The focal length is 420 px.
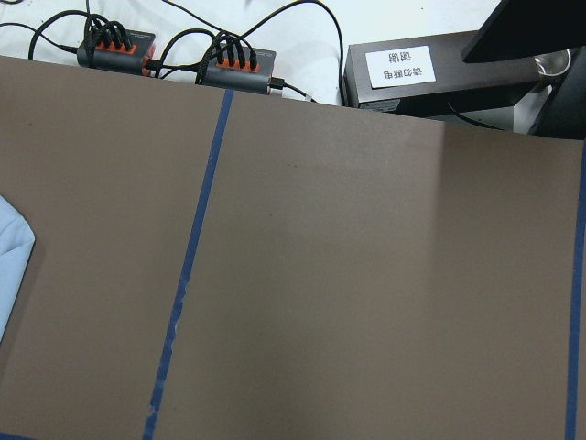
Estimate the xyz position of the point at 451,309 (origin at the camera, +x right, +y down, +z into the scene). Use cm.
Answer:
(16.0, 9.2, 43.1)

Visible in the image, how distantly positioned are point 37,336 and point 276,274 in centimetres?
25.2

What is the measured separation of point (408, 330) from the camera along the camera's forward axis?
42.7cm

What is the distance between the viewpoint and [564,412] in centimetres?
40.8

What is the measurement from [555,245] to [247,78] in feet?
1.367

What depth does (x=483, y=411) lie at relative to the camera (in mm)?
410

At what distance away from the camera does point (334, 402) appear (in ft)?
1.357

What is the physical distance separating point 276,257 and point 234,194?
3.24 inches

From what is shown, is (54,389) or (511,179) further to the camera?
(511,179)

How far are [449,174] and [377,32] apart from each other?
0.894 feet

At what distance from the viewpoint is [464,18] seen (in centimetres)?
61.7

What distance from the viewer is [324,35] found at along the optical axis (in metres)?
0.613

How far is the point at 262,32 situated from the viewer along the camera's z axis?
2.018ft

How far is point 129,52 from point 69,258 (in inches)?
11.61

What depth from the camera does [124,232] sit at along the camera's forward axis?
1.487 feet

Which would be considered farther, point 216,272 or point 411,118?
point 411,118

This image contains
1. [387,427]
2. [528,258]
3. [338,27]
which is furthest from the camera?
[338,27]

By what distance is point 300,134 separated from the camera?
47.3cm

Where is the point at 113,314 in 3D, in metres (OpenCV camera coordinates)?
(-0.185, 0.099, 0.435)

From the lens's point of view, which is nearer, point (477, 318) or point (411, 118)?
point (477, 318)

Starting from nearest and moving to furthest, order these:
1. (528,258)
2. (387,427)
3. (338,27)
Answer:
(387,427)
(528,258)
(338,27)

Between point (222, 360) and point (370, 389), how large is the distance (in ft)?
0.490

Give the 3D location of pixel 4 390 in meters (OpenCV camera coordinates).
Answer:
(-0.290, 0.172, 0.421)
